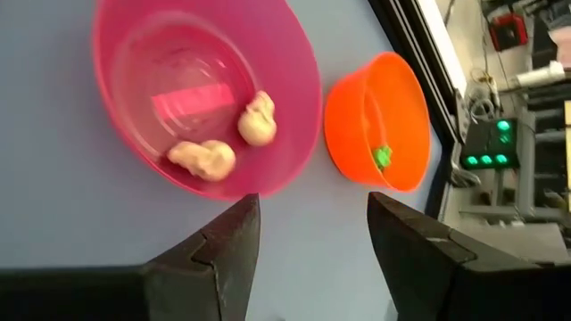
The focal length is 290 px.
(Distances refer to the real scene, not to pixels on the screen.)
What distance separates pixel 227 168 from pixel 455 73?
1.732ft

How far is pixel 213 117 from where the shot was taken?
0.573 ft

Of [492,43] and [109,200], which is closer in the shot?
[109,200]

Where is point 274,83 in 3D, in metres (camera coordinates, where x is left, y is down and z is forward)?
(0.006, -0.050, 0.192)

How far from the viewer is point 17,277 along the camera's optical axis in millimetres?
36

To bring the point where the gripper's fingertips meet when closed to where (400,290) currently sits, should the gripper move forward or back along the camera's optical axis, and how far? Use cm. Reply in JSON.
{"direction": "back", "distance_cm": 2.7}

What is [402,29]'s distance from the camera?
1.102 feet

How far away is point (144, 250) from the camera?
0.144 metres

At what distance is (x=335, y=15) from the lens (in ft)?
0.900

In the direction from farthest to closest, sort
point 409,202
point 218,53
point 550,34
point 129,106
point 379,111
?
point 550,34
point 409,202
point 379,111
point 218,53
point 129,106

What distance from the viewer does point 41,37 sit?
124 millimetres

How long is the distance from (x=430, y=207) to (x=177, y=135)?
32.9 centimetres

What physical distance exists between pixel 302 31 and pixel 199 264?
5.94 inches

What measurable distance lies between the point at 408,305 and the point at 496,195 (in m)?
3.664

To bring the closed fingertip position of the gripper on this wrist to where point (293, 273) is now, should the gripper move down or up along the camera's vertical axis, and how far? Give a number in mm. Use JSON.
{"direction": "down", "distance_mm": 64}

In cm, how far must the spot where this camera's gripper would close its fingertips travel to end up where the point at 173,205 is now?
8.4

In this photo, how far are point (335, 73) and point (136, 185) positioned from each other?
0.193m

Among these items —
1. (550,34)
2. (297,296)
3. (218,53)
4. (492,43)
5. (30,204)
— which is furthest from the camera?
(492,43)

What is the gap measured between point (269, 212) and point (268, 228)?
0.011m

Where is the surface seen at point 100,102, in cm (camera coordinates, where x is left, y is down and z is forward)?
(8.7, -2.7, 13.7)

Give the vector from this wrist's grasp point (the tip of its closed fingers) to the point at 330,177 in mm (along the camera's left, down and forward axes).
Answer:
(-29, -3, 138)

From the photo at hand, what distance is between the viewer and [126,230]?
14.0 centimetres

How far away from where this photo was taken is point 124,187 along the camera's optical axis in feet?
0.461

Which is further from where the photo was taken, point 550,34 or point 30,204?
point 550,34

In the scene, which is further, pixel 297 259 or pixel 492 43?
pixel 492 43

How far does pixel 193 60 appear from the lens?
0.554 feet

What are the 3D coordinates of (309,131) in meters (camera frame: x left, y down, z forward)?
(-0.015, -0.017, 0.175)
